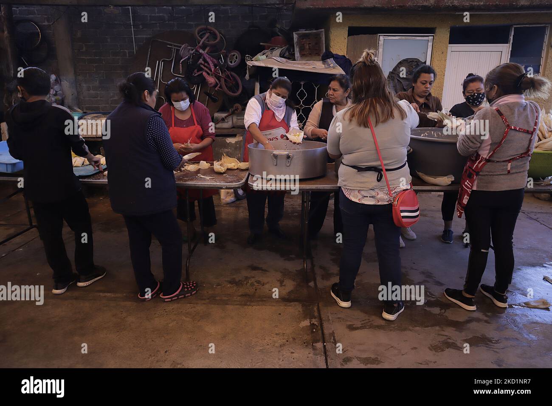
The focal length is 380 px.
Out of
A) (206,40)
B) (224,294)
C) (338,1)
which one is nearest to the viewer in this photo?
(224,294)

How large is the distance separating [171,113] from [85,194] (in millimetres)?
3056

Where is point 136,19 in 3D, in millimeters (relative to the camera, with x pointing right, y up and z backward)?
(-2742, 3610, -7430)

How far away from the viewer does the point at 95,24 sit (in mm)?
7484

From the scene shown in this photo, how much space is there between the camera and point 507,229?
2900mm

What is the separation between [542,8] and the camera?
5871 millimetres

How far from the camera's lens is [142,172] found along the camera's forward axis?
2787mm

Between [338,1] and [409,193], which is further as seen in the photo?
[338,1]

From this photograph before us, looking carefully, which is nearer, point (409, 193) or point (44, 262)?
point (409, 193)

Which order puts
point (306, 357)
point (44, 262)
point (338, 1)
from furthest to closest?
point (338, 1)
point (44, 262)
point (306, 357)

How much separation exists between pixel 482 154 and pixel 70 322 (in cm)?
339

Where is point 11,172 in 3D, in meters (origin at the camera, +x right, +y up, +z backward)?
(-2.60, 0.30, -3.72)

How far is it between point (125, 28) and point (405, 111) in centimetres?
686

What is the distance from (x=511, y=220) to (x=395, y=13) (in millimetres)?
4584

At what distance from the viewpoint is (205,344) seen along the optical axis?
2.71 m

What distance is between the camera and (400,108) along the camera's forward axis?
2.55 metres

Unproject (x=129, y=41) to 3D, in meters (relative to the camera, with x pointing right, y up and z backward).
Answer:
(-2.92, 3.22, -7.54)

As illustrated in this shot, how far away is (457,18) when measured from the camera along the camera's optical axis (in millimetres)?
6277

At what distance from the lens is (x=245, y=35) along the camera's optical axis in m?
7.17

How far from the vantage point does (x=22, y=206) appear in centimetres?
596

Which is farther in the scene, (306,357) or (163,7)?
(163,7)
